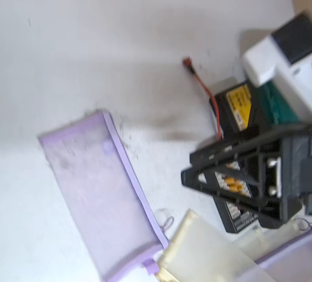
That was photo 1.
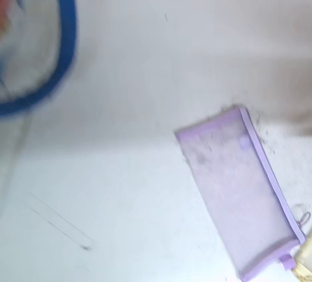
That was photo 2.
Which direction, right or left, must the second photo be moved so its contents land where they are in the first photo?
Left
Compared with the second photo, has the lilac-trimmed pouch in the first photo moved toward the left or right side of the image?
Left
